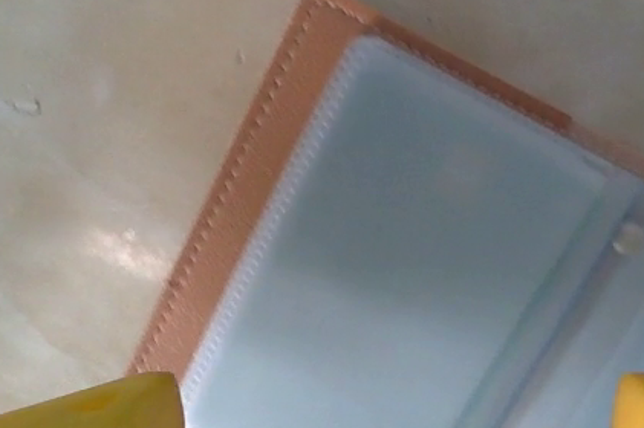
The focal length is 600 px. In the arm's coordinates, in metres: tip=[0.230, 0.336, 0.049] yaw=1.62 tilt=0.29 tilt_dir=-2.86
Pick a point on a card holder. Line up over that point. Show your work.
Card holder: pixel (410, 292)
Where the gripper would land: (407, 323)
Error right in the picture ~ 0.000 m
Error up in the picture ~ 0.007 m
Picture right, in the arm's axes = (cos(yaw), sin(yaw)) = (cos(1.62), sin(1.62)) = (-0.049, 0.999)
Picture up, in the arm's axes = (-sin(yaw), cos(yaw)) = (-0.999, -0.049)
Move = error right * picture right + error up * picture up = 0.000 * (-0.049, 0.999) + 0.007 * (-0.999, -0.049) = (-0.007, 0.000) m
New position = tip + move = (0.230, 0.336) + (-0.007, 0.000) = (0.223, 0.336) m
Length of the move = sqrt((-0.007)**2 + 0.000**2) = 0.007 m
Lined up already (within 0.02 m)? 0.007 < 0.02, so yes
